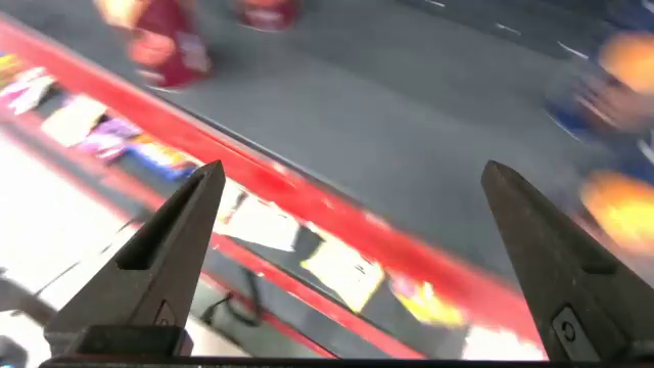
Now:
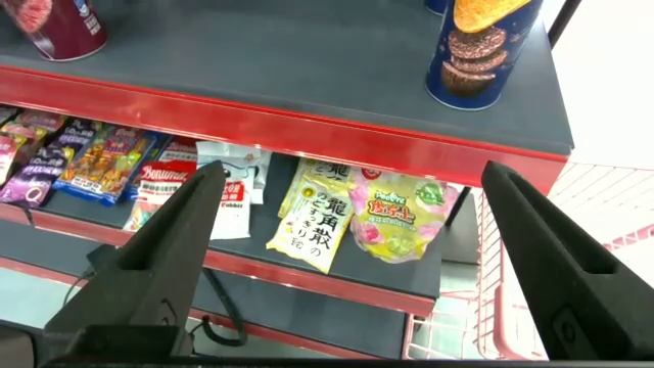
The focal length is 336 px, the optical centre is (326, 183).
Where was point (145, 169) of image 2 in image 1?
hidden
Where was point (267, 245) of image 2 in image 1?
[301, 263]
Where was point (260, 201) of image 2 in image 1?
hidden
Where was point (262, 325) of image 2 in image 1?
[277, 317]
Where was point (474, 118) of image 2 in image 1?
hidden
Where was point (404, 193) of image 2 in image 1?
hidden
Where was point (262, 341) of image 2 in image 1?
[274, 329]
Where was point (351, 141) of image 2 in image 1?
[425, 264]
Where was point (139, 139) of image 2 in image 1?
hidden
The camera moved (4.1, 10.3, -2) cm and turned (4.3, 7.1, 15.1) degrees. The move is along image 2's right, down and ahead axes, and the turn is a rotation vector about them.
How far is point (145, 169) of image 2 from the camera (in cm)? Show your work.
Same point in image 1: hidden, so can't triangulate
Depth ≈ 73.4 cm
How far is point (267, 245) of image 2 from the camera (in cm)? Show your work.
Same point in image 1: (301, 263)
Lens distortion: small
With the camera's turn undone = (301, 263) rotated by (-4.3, -7.1, -15.1) degrees = (284, 301)
Shift in y = 301 − 245 = 56 px
Pixels from centre = 301 − 183 = 118 px
Depth = (focal length × move down − pixels from centre × move ahead) / shift = (336 × 10.3 − 118 × (-2)) / 56 = (3460.8 − (-236)) / 56 = 3696.8 / 56 = 66.0 cm
